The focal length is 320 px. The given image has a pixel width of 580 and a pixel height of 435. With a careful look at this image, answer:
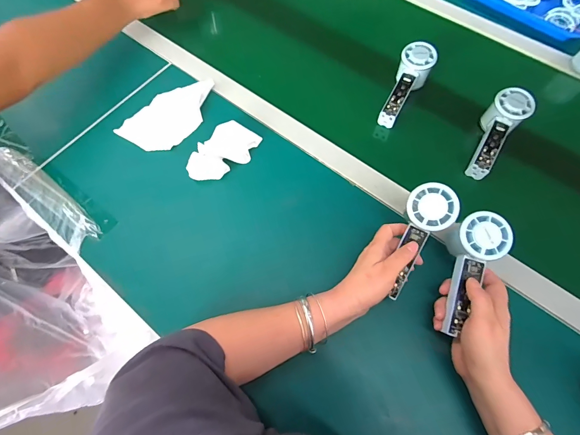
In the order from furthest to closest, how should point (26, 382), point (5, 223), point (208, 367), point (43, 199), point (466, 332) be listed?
point (26, 382), point (5, 223), point (43, 199), point (466, 332), point (208, 367)

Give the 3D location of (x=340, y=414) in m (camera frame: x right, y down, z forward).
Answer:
(0.061, 0.240, 0.385)

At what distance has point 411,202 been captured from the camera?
15.39 inches

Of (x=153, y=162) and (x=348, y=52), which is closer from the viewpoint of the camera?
(x=153, y=162)

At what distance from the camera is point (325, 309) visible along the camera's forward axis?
37.3 centimetres

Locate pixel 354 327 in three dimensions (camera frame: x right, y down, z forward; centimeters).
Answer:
(8.8, 14.9, 42.9)

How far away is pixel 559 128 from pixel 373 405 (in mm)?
773

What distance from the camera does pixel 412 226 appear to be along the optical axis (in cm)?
40.5

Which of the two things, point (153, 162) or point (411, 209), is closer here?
point (411, 209)

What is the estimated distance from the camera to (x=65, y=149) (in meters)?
0.538

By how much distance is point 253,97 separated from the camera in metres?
0.575

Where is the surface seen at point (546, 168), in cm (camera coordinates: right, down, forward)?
(52.9, -10.2, 65.3)

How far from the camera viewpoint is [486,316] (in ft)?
1.137

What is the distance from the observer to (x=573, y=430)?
0.379 metres

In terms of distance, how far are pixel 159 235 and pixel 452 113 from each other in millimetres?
548

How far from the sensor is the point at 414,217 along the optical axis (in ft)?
1.275

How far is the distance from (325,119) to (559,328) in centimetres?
52.8

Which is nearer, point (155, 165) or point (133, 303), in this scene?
point (133, 303)

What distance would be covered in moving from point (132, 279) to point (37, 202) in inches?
8.46

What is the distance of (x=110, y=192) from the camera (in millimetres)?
513

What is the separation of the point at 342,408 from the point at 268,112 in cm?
46.3

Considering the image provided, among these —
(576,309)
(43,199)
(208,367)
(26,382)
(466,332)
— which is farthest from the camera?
(26,382)

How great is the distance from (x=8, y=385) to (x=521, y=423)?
87.6cm
